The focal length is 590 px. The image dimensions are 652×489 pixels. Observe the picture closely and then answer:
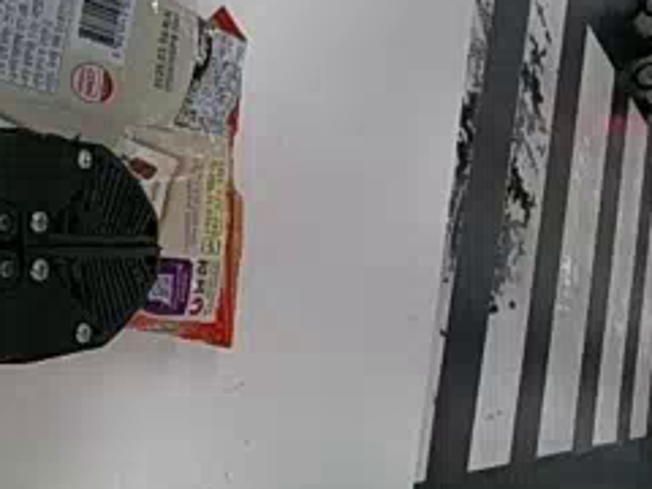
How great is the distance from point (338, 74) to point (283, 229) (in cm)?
11.8

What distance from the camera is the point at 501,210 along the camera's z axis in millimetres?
2373

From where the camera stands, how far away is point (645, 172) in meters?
4.20

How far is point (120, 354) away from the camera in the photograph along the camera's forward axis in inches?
11.40

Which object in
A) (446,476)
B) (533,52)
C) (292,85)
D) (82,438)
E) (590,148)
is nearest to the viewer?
(82,438)

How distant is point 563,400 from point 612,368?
953 millimetres

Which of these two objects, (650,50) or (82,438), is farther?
(650,50)

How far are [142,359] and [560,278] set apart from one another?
9.700 feet

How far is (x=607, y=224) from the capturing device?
3535 millimetres

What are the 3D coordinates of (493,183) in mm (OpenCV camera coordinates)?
(657, -241, 2303)

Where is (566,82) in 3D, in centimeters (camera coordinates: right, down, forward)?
(118.7, -80.0, 287.1)

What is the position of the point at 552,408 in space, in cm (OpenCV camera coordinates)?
(114.9, 83.3, 295.6)

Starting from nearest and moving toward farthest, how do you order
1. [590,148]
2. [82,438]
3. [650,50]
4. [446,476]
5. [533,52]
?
[82,438]
[446,476]
[533,52]
[590,148]
[650,50]

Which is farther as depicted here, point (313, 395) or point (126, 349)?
point (313, 395)

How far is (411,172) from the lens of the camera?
0.48 metres

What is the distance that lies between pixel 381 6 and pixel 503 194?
2.06 meters

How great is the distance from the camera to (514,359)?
2.56 metres

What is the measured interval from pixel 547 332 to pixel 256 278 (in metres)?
2.75

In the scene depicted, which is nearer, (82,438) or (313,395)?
(82,438)

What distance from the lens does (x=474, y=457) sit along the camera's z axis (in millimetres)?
2293

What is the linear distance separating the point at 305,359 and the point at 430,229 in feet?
0.57

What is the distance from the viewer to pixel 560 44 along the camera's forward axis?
280.3cm

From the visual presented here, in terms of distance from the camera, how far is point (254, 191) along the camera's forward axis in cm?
35.1
